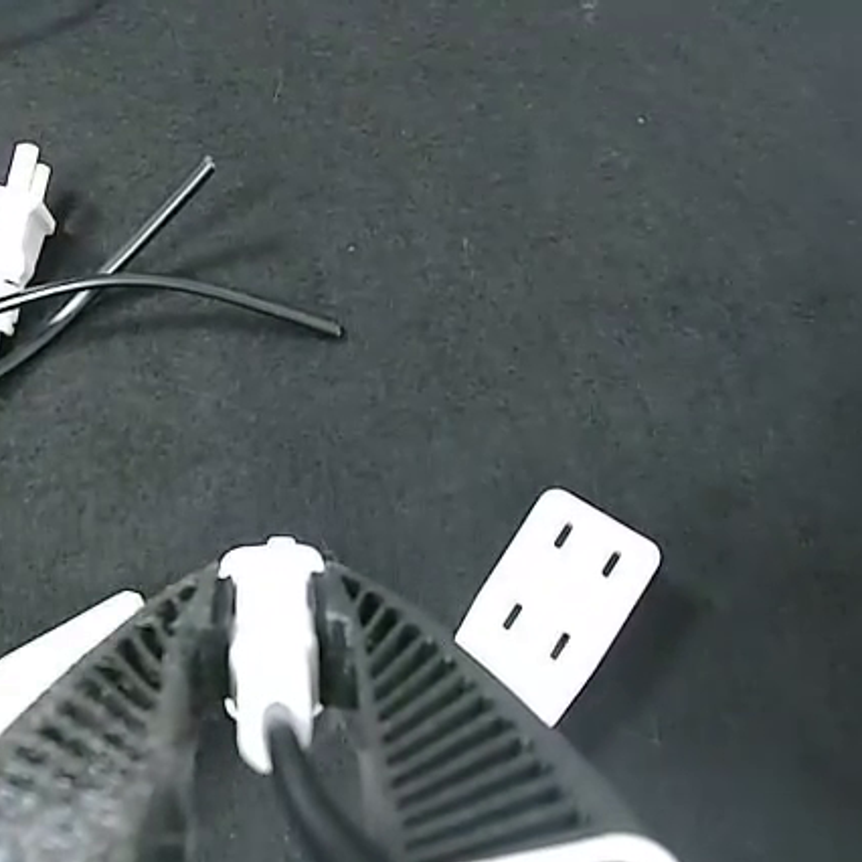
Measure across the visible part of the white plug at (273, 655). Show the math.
Real span ≈ 1.2 cm
Endpoints: (229, 655), (318, 655)
Apparent span = 318 - 229 = 89 px
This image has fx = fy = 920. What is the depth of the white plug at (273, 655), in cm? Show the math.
Distance = focal length · real span / apparent span = 920 · 1.2 / 89 = 12.4 cm
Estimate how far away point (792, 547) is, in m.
0.22
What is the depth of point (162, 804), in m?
0.09
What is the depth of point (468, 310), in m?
0.25
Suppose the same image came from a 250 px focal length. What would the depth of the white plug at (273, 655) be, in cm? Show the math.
Distance = focal length · real span / apparent span = 250 · 1.2 / 89 = 3.4 cm
